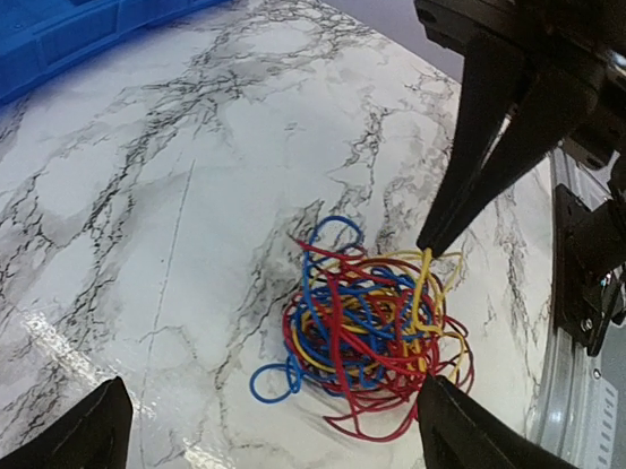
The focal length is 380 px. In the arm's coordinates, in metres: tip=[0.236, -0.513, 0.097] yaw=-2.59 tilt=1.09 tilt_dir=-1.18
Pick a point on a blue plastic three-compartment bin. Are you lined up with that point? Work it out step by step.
Blue plastic three-compartment bin: at (8, 5)
Going straight down, the gripper lands at: (225, 421)
Gap right in the picture ≈ -0.255 m
Gap up in the picture ≈ 0.330 m
Picture right, in the arm's axes = (cos(yaw), sin(yaw)) = (cos(-2.59), sin(-2.59)) = (-0.852, -0.524)
Picture up, in the arm's axes = (-sin(yaw), cos(yaw)) = (0.524, -0.852)
Move = gap right * picture right + gap up * picture up = -0.255 * (-0.852, -0.524) + 0.330 * (0.524, -0.852) = (0.390, -0.148) m
New position = tip + move = (0.236, -0.513) + (0.390, -0.148) = (0.626, -0.661) m
Distance to move = sqrt(0.390^2 + (-0.148)^2) = 0.417 m
Lined up (within 0.02 m)? 0.417 >= 0.02, so no
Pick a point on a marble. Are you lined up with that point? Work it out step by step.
Marble: at (96, 236)
Going straight down, the gripper lands at: (225, 421)
Gap right in the picture ≈ -0.075 m
Gap up in the picture ≈ 0.090 m
Picture right, in the arm's axes = (cos(yaw), sin(yaw)) = (cos(-2.59), sin(-2.59)) = (-0.852, -0.524)
Picture up, in the arm's axes = (-sin(yaw), cos(yaw)) = (0.524, -0.852)
Move = gap right * picture right + gap up * picture up = -0.075 * (-0.852, -0.524) + 0.090 * (0.524, -0.852) = (0.111, -0.037) m
New position = tip + move = (0.236, -0.513) + (0.111, -0.037) = (0.347, -0.550) m
Distance to move = sqrt(0.111^2 + (-0.037)^2) = 0.117 m
Lined up (within 0.02 m)? 0.117 >= 0.02, so no
